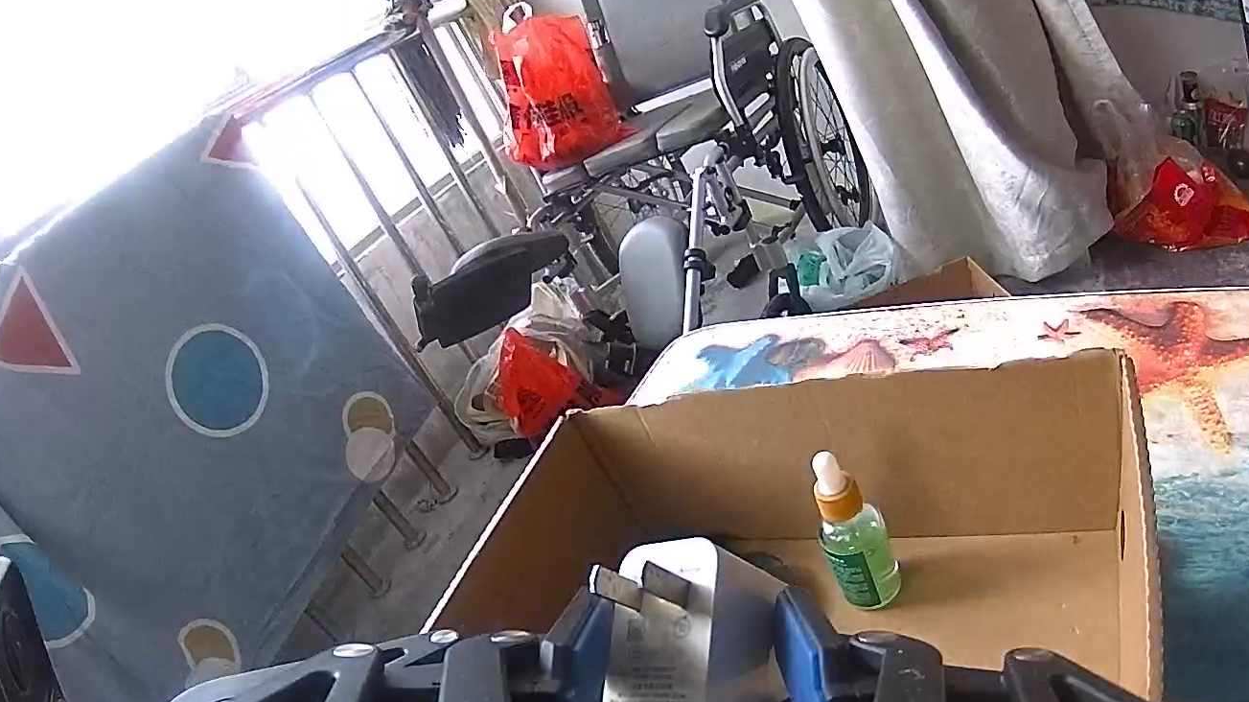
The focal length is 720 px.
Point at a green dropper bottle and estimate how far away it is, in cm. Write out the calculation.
Position in the image: (857, 546)
Edge pixels: (819, 539), (882, 519)
Apparent size = √((882 − 819)² + (539 − 519)²) = 66 px
Actual size ≈ 3.3 cm
Depth = focal length × actual size ÷ apparent size = 720 × 3.3 ÷ 66 = 36.0 cm
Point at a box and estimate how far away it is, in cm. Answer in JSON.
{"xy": [1011, 485], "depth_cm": 33.9}
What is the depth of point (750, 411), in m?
0.38
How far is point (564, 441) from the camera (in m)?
0.43
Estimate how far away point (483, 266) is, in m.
1.14
